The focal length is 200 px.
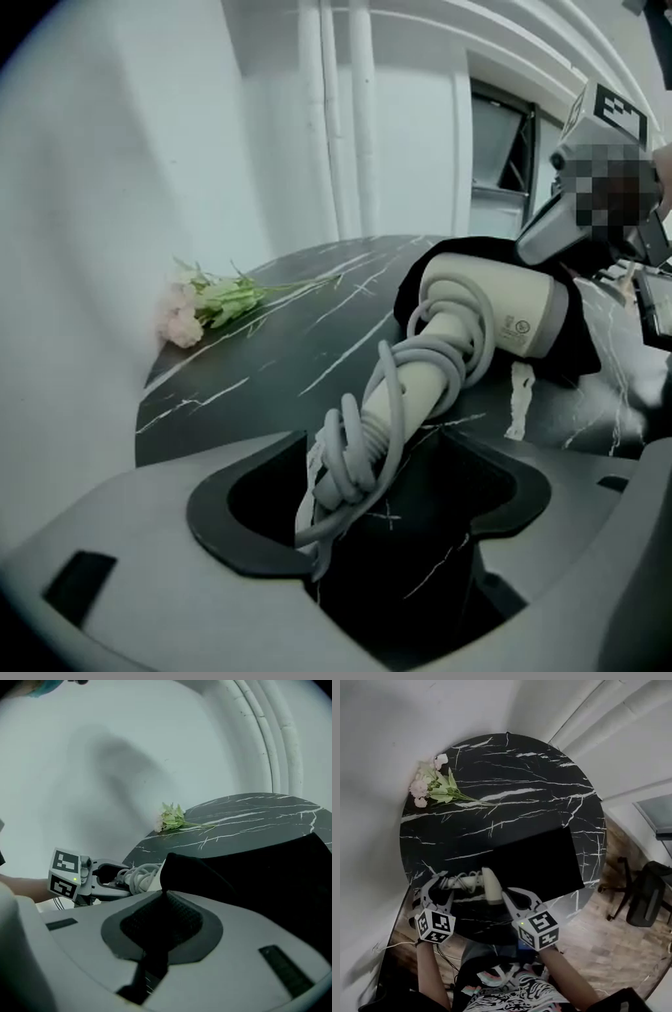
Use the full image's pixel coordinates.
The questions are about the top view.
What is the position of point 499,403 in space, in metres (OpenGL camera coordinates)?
(0.110, -0.048, -0.104)

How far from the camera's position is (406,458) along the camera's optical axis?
0.098 metres

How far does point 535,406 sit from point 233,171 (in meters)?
0.867

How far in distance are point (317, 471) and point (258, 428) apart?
0.185 feet

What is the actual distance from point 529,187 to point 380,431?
81.93 inches

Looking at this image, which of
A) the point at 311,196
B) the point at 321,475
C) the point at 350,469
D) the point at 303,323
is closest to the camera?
the point at 350,469

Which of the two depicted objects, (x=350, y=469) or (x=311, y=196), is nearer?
(x=350, y=469)

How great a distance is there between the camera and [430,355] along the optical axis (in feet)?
0.349

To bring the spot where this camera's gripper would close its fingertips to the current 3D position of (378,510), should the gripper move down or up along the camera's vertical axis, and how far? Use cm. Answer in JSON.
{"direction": "down", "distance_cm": 3.5}

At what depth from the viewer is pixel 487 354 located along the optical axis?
10.1 cm

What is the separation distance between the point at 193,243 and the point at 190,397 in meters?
0.402

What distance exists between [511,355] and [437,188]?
1.084 m

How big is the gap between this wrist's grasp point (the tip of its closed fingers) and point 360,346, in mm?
87

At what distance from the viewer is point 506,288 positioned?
10.6cm

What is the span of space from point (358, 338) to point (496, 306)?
0.124 meters

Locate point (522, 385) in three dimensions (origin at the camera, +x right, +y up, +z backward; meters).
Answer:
(0.139, -0.038, -0.108)

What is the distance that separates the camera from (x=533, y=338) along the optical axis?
9.7 cm

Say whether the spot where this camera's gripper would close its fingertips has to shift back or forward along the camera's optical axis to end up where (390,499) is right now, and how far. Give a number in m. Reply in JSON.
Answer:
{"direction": "back", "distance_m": 0.025}

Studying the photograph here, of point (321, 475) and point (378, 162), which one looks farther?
point (378, 162)

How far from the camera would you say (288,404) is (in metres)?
0.146

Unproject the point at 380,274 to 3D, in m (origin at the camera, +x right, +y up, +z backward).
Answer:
(0.075, 0.107, -0.323)

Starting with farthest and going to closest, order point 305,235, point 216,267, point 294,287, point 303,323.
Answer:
point 305,235 > point 216,267 > point 294,287 > point 303,323

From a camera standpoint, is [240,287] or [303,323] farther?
[240,287]

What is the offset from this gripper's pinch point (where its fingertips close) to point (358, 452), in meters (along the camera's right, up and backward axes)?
(-0.017, -0.001, 0.023)

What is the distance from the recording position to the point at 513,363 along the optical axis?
12.5cm

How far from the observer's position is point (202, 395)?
17.0cm

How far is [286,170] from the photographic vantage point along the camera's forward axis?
2.359 ft
